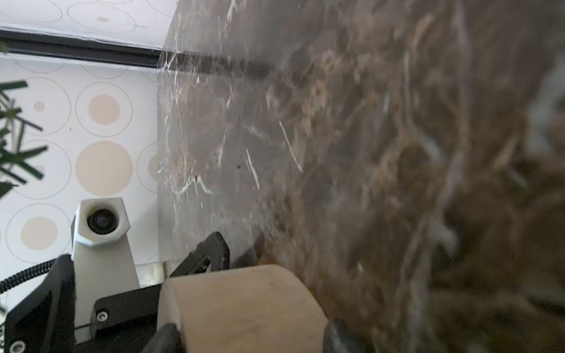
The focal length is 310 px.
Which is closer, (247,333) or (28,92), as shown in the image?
(247,333)

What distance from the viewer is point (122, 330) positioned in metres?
0.189

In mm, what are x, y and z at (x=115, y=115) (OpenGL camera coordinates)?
(-346, 118, -611)

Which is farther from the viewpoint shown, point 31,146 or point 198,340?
point 31,146

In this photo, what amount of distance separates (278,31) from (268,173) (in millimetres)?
62

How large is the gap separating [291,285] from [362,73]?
0.074 metres

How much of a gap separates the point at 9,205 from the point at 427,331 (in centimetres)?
70.1

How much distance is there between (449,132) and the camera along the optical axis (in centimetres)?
7.1

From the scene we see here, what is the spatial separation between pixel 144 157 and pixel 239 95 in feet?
1.733

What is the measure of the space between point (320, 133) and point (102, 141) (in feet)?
2.037

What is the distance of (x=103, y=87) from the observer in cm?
60.0

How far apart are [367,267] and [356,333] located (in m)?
0.021

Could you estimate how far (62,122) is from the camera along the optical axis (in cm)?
56.7

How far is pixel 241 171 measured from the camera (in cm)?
18.5

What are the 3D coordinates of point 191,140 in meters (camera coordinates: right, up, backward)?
(-0.092, 0.034, -0.305)

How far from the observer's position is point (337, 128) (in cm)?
10.5

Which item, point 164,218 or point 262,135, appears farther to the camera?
point 164,218

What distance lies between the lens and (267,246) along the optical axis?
0.156 m

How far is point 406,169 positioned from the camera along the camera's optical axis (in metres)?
0.082

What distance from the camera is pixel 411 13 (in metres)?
0.078

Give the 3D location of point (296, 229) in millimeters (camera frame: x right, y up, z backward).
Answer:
(5, -20, -131)

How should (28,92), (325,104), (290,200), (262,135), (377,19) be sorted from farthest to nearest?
(28,92), (262,135), (290,200), (325,104), (377,19)

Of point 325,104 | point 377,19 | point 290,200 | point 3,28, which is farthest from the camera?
point 3,28
